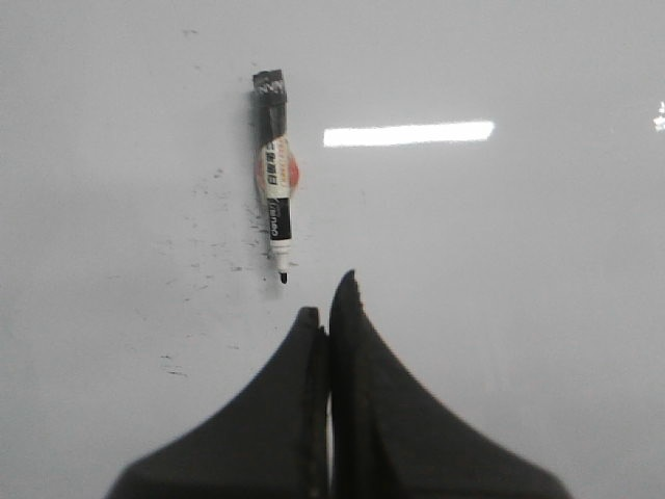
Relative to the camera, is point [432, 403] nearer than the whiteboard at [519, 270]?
Yes
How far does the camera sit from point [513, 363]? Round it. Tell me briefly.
Approximately 38 cm.
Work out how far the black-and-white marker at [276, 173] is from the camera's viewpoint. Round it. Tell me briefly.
Maybe 33 cm.
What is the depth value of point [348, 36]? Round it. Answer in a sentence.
It's roughly 35 cm from the lens.
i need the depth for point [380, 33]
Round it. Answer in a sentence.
That's 35 cm.
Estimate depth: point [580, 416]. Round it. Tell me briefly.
39 cm.
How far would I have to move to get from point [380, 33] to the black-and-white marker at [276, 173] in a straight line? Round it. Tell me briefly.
roughly 12 cm
